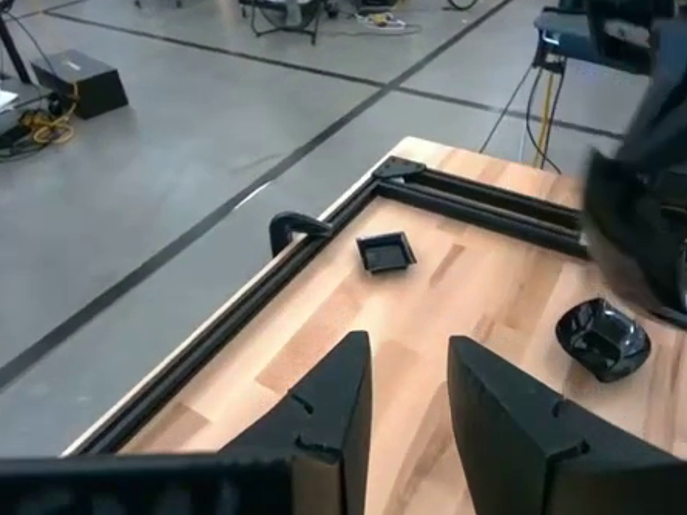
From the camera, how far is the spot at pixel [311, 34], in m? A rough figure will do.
3.97 meters or so.

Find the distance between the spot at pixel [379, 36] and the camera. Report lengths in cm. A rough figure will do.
Close to 389 centimeters.

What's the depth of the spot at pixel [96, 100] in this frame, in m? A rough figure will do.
It's 3.03 meters away.

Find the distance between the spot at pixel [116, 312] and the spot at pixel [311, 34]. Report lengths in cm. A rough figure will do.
Best guess: 297 centimeters.

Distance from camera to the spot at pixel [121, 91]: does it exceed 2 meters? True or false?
true

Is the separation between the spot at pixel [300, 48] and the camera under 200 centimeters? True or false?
false

